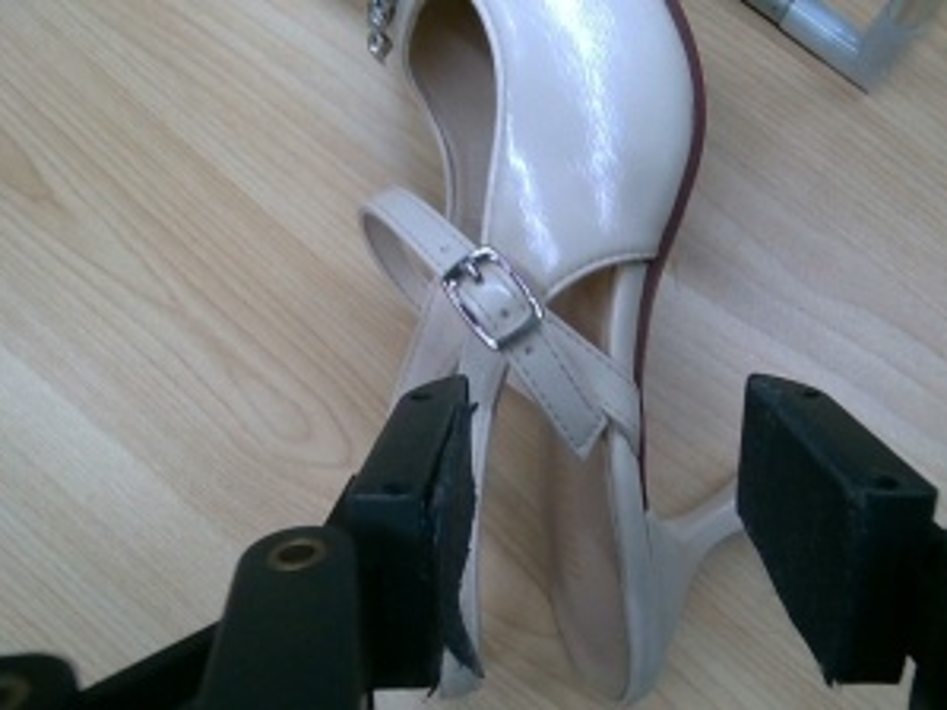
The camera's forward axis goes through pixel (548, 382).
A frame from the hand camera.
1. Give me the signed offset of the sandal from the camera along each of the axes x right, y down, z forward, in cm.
[0.2, -5.9, 13.8]
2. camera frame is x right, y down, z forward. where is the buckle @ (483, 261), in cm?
[-1.2, -2.2, 12.5]
